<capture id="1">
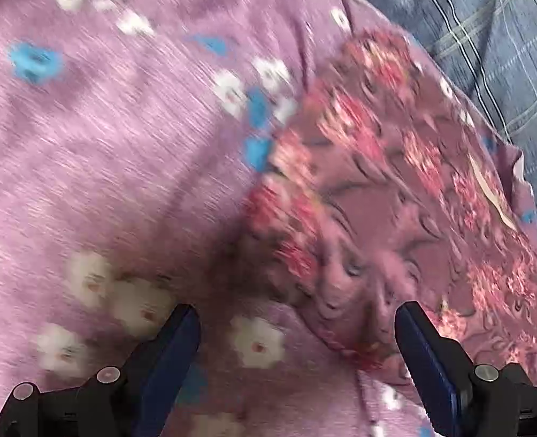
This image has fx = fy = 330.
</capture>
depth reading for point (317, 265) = 5.4 inches
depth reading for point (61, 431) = 2.3 inches
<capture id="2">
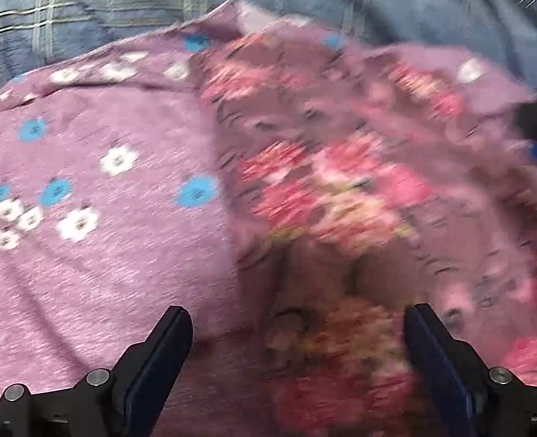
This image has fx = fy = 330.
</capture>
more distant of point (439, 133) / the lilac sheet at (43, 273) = point (439, 133)
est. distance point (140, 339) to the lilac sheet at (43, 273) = 2.9 inches
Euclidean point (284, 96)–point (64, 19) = 9.8 inches
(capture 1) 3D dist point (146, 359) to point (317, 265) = 3.2 inches
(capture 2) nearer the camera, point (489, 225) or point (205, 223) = point (489, 225)
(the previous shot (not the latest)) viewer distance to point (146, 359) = 3.1 inches
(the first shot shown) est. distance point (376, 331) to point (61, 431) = 5.0 inches
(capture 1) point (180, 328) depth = 3.7 inches
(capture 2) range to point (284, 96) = 7.7 inches
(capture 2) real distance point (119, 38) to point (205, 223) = 8.7 inches
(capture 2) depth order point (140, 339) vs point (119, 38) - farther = point (119, 38)
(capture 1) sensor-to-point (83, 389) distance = 2.6 inches
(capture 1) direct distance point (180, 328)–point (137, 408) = 1.2 inches
